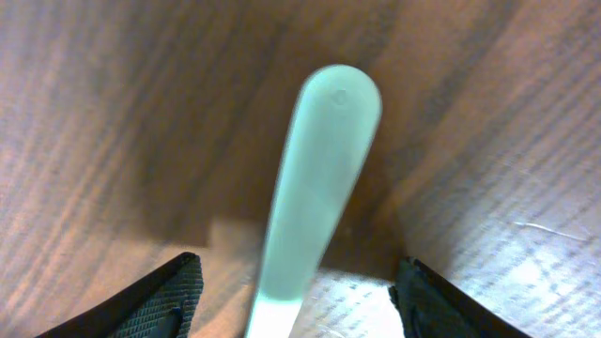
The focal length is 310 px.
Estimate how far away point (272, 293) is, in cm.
10.8
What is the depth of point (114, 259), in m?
0.118
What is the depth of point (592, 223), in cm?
8.4
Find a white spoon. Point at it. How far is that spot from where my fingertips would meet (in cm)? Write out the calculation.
Where the fingertips would meet: at (297, 279), depth ≈ 9.5 cm
White spoon: at (339, 102), depth ≈ 8.8 cm
Forward = object depth - fingertip depth = 8.8 - 9.5 = -0.7 cm
Right of the fingertips ≈ 1.2 cm
Down from the fingertips ≈ -5.3 cm
Total distance = √(forward² + right² + down²) = √((-0.7)² + 1.2² + (-5.3)²) = 5.5 cm
